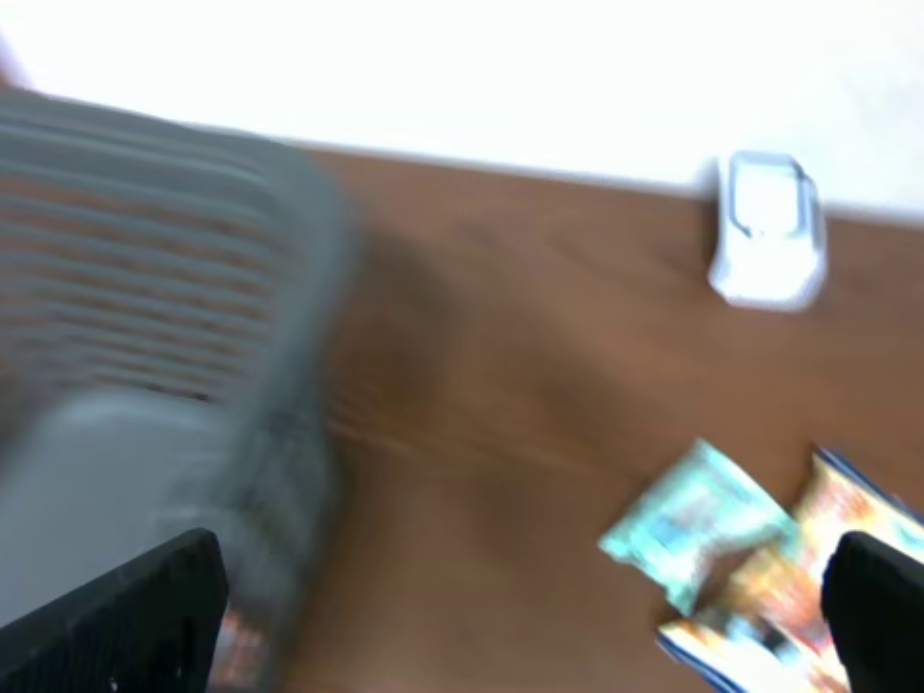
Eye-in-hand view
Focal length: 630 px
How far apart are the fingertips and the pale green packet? Roughly 43.0 centimeters
